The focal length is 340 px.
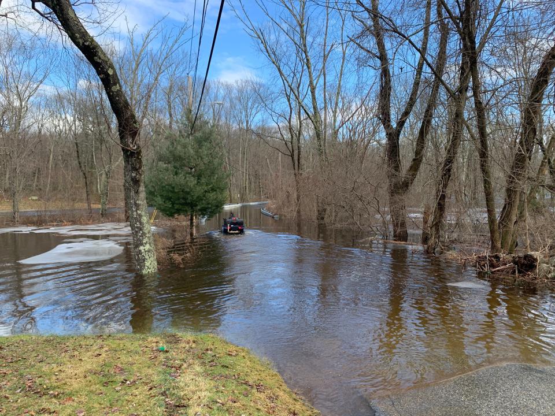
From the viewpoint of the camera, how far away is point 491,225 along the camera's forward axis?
36.8 feet

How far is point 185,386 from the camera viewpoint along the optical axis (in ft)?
11.5

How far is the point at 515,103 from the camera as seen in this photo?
370 inches

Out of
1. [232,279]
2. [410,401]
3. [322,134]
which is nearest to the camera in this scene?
[410,401]

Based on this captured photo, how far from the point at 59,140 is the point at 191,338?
51.4 m

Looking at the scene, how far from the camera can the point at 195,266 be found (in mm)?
11500

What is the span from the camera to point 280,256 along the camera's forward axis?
1323 cm

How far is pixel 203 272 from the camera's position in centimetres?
1072

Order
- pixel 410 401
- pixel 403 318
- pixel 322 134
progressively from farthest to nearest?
1. pixel 322 134
2. pixel 403 318
3. pixel 410 401

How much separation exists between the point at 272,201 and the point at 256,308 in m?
30.6

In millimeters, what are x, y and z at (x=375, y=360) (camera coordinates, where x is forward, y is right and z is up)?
(5133, 1479, -2299)

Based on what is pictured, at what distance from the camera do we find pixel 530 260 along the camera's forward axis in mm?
9625

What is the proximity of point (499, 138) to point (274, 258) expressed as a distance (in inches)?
341

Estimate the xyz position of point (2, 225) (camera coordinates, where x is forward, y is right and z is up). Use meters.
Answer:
(21.94, -17.77, -1.14)

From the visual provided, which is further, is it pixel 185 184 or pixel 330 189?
pixel 330 189

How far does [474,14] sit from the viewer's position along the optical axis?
986 centimetres

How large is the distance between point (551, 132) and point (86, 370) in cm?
1372

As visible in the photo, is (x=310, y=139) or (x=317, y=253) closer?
(x=317, y=253)

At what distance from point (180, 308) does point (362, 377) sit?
4.31 metres

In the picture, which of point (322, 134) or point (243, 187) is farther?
point (243, 187)

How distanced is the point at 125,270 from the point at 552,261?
12.4 m

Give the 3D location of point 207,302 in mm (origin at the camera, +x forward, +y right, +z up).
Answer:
(7898, -1618, -2195)

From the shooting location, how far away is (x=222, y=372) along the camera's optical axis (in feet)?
13.5
